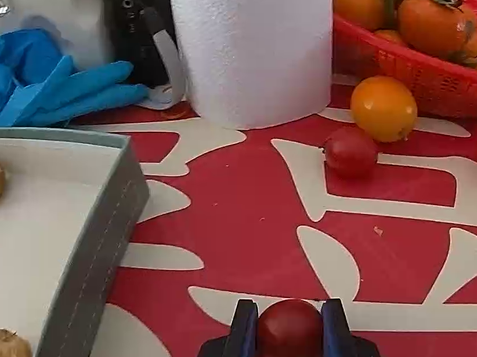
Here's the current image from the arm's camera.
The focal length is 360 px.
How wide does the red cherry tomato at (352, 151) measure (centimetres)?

It's about 2.5 cm across.

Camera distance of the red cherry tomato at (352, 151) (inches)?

Somewhere near 6.2 in.

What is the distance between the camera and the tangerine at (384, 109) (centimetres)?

I'd say 16.3 cm.

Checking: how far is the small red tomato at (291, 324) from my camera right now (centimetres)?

Roughly 10.7 cm.

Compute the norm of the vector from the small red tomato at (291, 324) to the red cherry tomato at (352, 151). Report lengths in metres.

0.086 m

